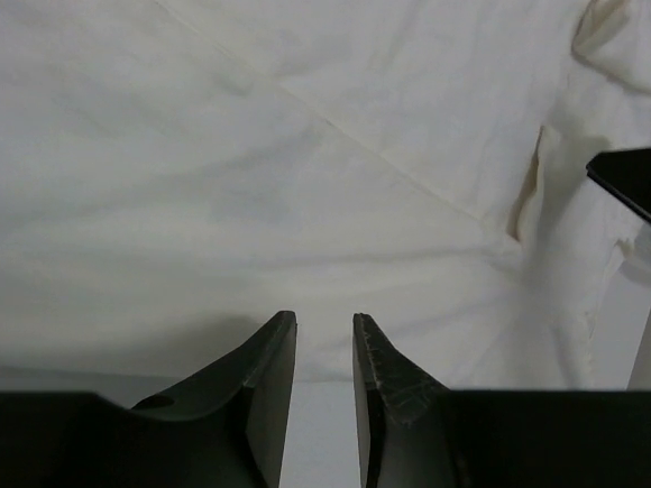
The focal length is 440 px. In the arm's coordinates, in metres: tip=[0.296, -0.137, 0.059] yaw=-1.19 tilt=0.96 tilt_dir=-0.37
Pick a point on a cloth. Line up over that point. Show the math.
Cloth: pixel (210, 165)
Where the gripper would land: (248, 294)
Error right in the picture ≈ -0.012 m
Error up in the picture ≈ 0.052 m
Picture right, in the arm's axes = (cos(yaw), sin(yaw)) = (cos(-1.19), sin(-1.19)) = (0.372, -0.928)
Picture up, in the arm's axes = (-sin(yaw), cos(yaw)) = (0.928, 0.372)
Move = error right * picture right + error up * picture up = -0.012 * (0.372, -0.928) + 0.052 * (0.928, 0.372) = (0.044, 0.030) m
New position = tip + move = (0.296, -0.137) + (0.044, 0.030) = (0.340, -0.107) m
Distance to move = sqrt(0.044^2 + 0.030^2) = 0.053 m
Already lined up (within 0.02 m)? 0.053 >= 0.02, so no
